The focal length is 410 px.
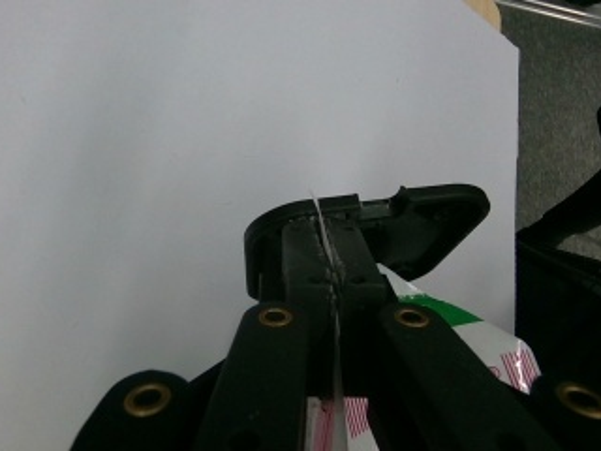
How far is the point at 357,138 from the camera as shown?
289 millimetres

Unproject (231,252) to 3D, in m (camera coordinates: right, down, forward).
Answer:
(-0.044, 0.017, 0.260)

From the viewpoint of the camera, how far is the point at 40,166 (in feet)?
0.839

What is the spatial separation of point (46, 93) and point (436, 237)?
275 millimetres

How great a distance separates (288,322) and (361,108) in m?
0.250

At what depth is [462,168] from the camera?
0.963 ft

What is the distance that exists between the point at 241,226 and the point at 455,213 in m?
0.182

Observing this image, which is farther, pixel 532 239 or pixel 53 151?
pixel 532 239

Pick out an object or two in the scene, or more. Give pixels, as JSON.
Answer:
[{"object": "packet", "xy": [477, 339]}]

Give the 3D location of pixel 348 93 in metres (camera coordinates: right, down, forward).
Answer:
(0.034, -0.096, 0.296)

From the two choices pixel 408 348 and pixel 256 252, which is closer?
pixel 408 348

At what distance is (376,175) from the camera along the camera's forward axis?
0.284 m

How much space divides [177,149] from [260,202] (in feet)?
0.217

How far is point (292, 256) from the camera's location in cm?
8.6

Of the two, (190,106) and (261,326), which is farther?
(190,106)

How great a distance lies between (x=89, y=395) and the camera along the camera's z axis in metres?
0.231

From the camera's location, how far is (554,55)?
1144mm

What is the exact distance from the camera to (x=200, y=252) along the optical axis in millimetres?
257
